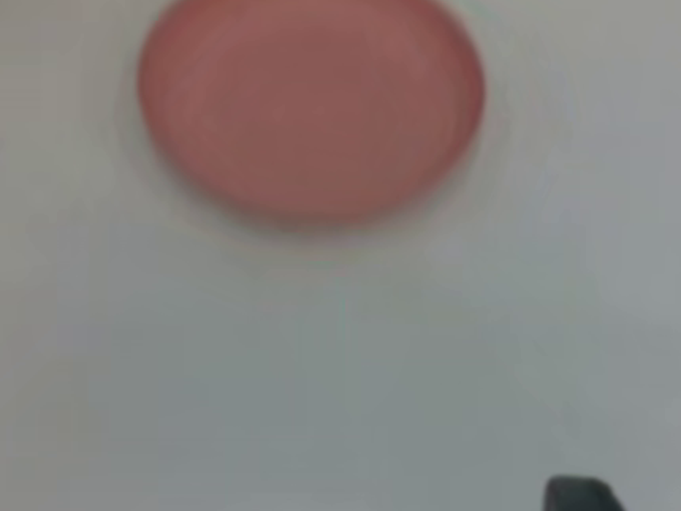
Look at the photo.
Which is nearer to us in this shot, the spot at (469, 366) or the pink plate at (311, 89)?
It looks like the spot at (469, 366) is nearer.

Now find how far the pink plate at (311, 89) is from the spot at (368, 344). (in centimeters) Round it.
Roughly 18 centimeters in a straight line.

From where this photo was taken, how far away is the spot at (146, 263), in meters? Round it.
Depth: 0.52 meters.

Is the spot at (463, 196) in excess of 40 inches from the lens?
no

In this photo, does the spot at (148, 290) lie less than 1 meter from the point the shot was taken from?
yes

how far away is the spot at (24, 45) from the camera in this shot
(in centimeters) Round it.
That's 60 centimeters.

